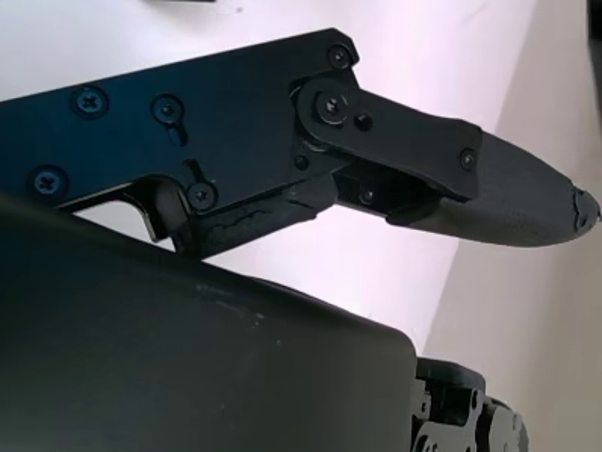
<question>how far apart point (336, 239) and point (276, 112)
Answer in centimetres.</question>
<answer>39.9 centimetres</answer>
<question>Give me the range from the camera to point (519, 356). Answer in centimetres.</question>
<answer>80.7 centimetres</answer>
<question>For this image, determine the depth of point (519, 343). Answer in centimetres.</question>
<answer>81.2 centimetres</answer>
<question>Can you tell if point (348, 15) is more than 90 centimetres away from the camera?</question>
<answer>no</answer>
